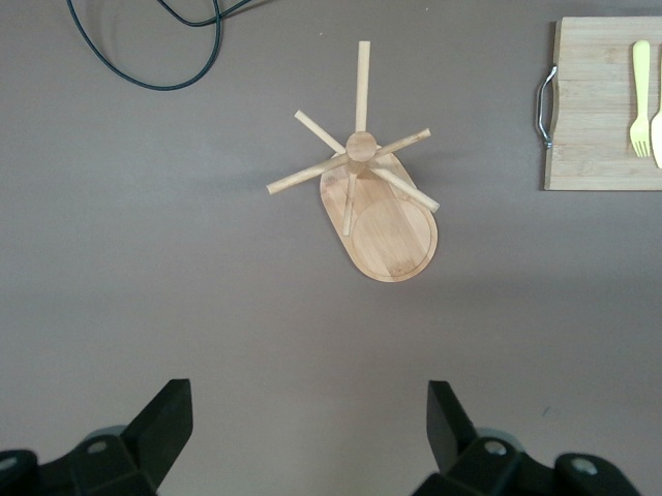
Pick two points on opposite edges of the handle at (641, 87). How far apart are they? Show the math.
Actual span ~ 9.9 cm
Edge pixels: (641, 40), (641, 115)
Span in pixels = 115 - 40 = 75 px
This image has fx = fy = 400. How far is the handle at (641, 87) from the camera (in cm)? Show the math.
Depth = focal length * actual span / span in pixels = 400 * 9.9 / 75 = 52.8 cm
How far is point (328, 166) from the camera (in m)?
0.365
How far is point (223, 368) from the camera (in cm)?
65.0
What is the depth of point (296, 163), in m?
0.604
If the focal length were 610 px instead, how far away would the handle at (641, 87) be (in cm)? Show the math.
Depth = focal length * actual span / span in pixels = 610 * 9.9 / 75 = 80.5 cm
